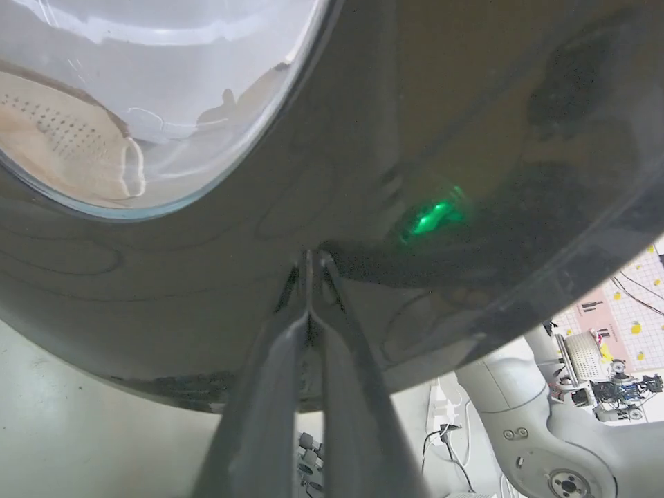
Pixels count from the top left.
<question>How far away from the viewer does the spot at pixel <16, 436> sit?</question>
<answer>388 mm</answer>
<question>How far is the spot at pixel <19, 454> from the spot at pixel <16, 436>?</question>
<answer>22 mm</answer>
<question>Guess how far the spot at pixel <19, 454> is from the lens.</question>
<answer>384 mm</answer>
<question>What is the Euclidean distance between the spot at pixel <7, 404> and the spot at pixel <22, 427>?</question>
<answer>34 mm</answer>
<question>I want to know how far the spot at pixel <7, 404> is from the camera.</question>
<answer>392 mm</answer>
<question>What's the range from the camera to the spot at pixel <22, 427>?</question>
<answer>396 mm</answer>
